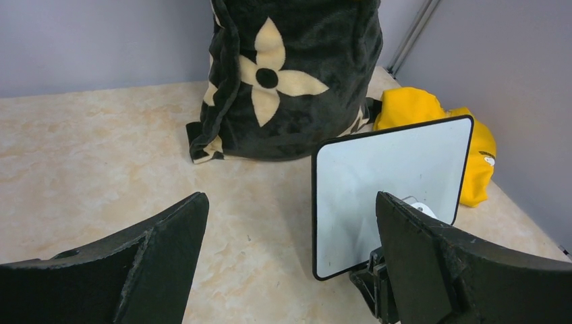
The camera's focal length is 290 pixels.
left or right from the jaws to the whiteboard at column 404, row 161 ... right
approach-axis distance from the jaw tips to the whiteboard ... 0.188 m
